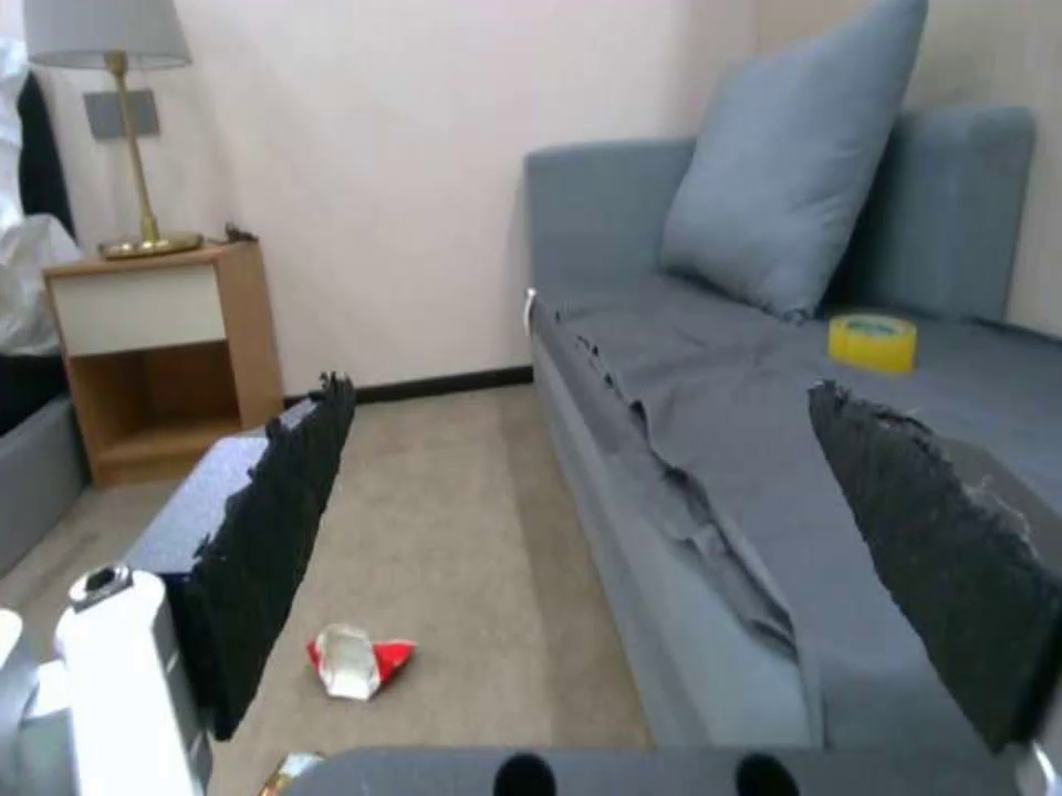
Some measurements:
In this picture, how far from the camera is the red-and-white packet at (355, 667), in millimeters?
818 millimeters
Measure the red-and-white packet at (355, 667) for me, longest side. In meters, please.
0.139 meters
